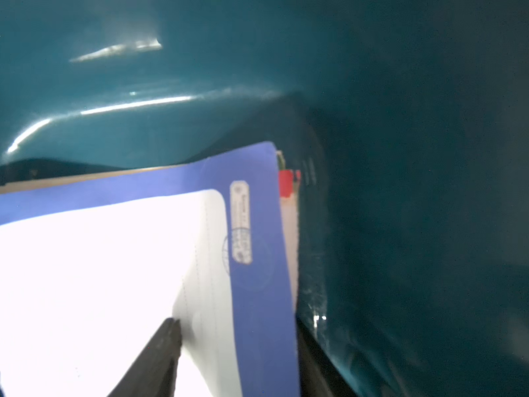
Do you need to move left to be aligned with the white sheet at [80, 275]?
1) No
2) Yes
2)
